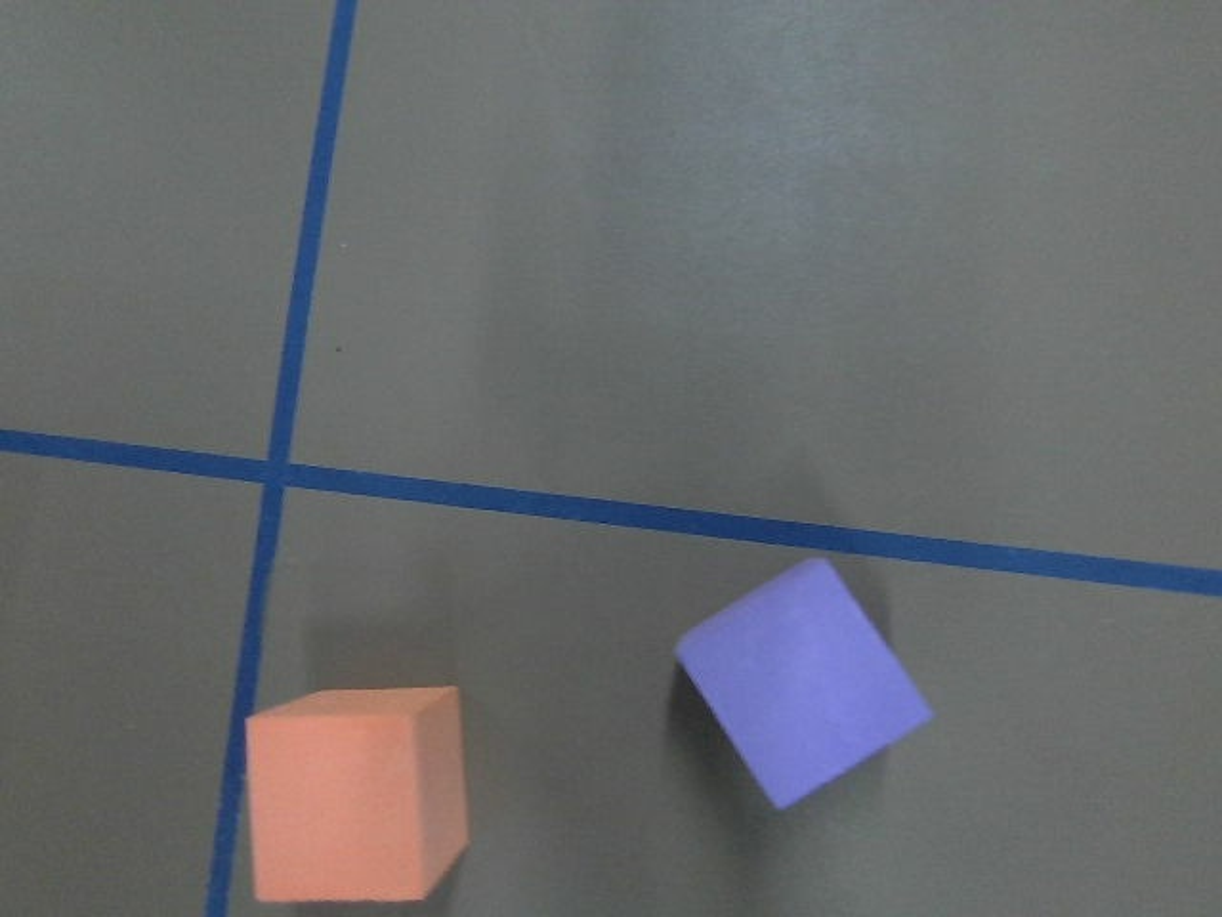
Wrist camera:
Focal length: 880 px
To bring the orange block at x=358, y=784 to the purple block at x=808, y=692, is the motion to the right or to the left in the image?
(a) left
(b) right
b
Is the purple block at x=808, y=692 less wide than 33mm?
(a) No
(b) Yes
a
